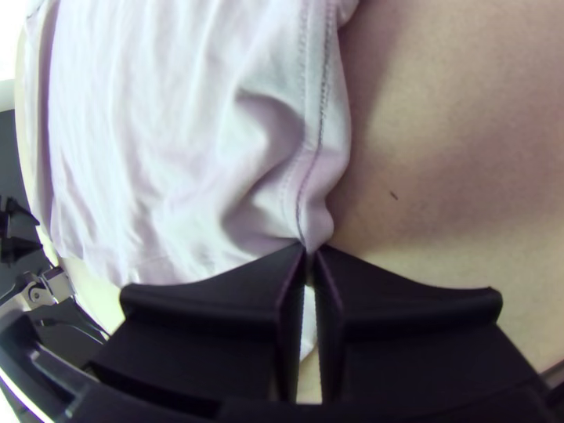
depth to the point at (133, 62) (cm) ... 13
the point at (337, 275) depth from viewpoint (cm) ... 7
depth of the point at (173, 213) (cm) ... 15
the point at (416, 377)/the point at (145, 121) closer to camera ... point at (416, 377)
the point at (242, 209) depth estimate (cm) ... 12
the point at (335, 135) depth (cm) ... 9
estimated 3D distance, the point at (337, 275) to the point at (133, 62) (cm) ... 16
